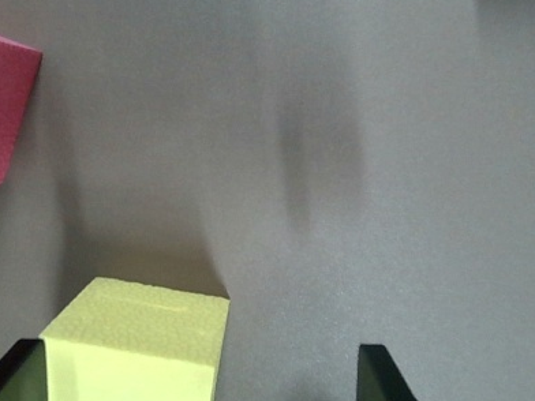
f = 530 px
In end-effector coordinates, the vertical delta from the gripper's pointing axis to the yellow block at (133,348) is 0.5 centimetres up.
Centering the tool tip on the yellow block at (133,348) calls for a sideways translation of 2.3 centimetres left.
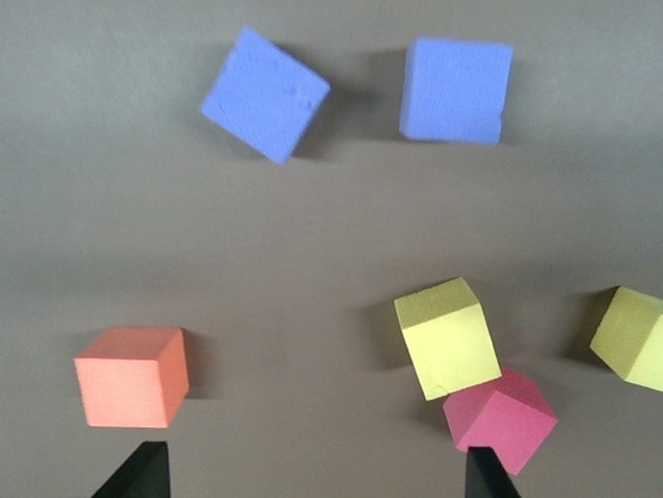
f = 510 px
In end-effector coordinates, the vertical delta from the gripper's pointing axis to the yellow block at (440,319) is 1.6 centimetres up.
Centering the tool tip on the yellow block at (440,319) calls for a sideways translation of 7.5 centimetres right.
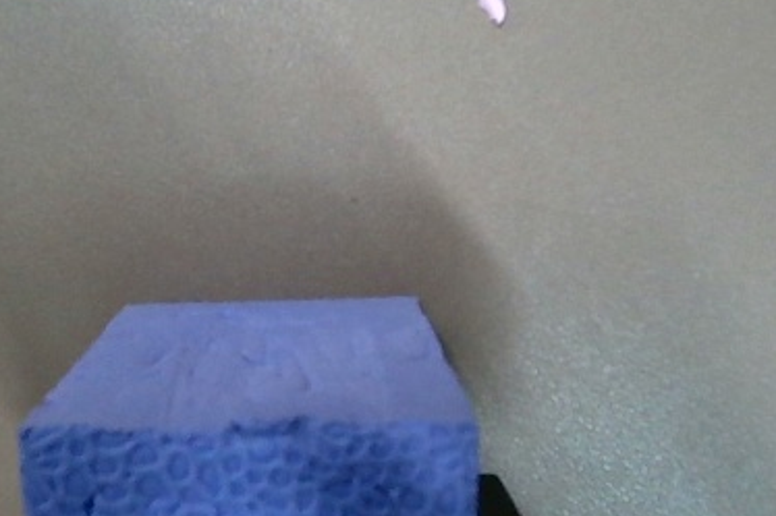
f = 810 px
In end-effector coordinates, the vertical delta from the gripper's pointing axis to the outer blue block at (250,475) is 3.4 centimetres up.
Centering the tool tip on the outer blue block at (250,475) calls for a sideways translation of 0.8 centimetres right.
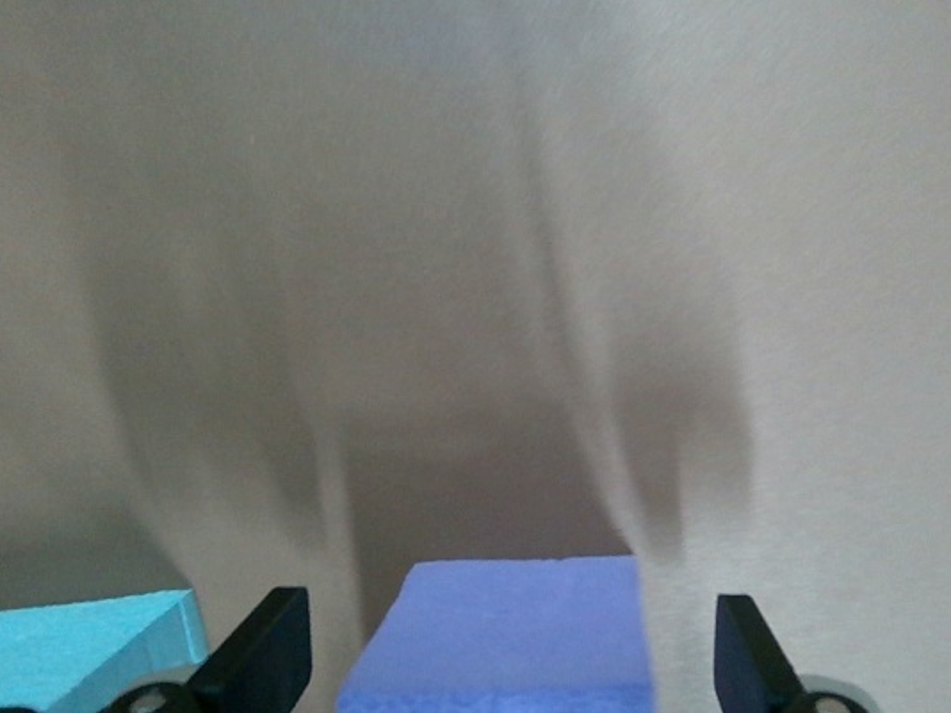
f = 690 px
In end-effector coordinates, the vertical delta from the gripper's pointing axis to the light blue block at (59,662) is 0.3 centimetres down.
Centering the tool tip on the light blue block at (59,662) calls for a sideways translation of 10.1 centimetres left.
